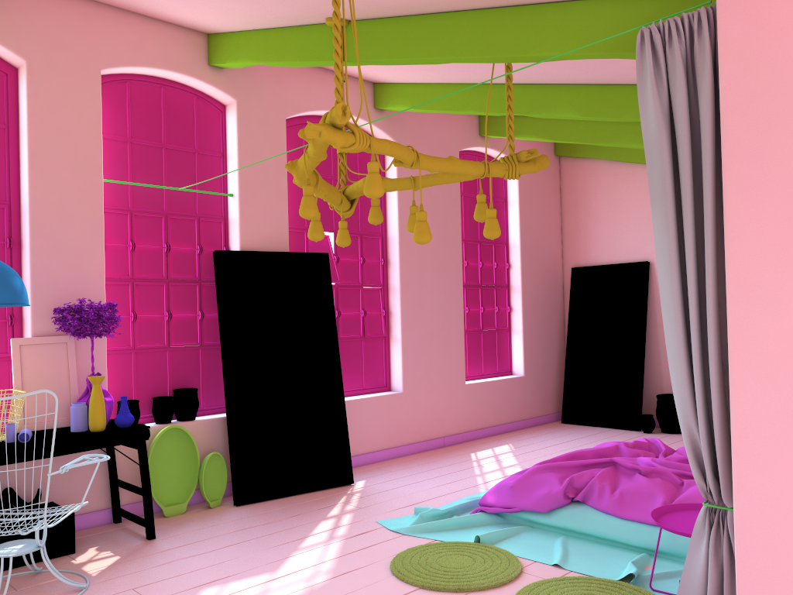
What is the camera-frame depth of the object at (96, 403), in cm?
481.4
